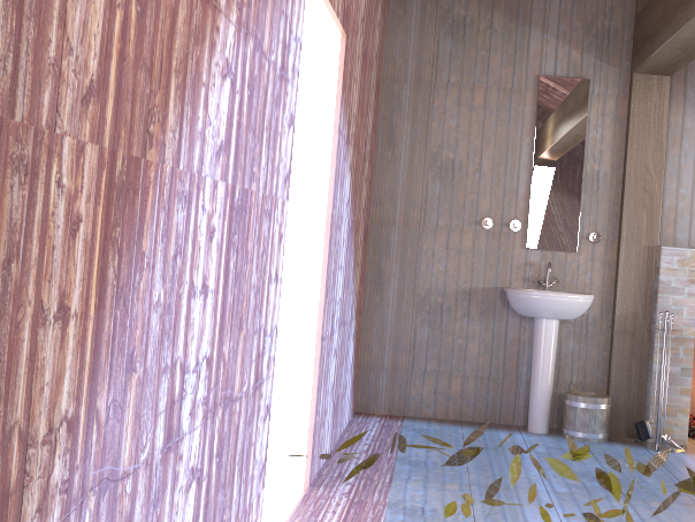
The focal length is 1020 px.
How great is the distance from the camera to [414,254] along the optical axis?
23.1 ft

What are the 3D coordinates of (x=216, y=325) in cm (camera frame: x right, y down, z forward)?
(-33, 16, 266)

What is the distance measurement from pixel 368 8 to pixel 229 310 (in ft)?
11.1

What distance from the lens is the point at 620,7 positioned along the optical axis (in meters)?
6.89

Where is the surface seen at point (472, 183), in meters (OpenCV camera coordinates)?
(0.86, -0.53, 7.00)

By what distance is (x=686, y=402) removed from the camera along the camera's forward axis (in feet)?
21.9

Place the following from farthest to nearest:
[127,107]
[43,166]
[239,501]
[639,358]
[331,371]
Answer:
[639,358] → [331,371] → [239,501] → [127,107] → [43,166]

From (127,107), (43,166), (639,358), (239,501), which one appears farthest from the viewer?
(639,358)

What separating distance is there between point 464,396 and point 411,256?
3.38 ft

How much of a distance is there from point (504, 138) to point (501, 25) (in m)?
0.78

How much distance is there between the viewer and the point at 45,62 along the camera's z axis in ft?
4.74

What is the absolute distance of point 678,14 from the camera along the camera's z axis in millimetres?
5521

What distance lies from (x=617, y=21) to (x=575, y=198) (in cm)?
126

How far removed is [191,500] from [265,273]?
91 centimetres

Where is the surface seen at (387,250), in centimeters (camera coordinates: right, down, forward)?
(28, -7, 706)

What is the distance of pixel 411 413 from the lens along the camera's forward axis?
7.05 meters

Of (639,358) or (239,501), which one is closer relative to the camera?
(239,501)

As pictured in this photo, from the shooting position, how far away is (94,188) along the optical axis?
5.54 feet

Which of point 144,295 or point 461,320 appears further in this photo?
point 461,320

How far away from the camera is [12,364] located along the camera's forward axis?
56.4 inches

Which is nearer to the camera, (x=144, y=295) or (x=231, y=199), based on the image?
(x=144, y=295)

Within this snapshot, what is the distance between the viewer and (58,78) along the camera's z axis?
4.90 feet

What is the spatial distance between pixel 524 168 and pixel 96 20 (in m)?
5.59
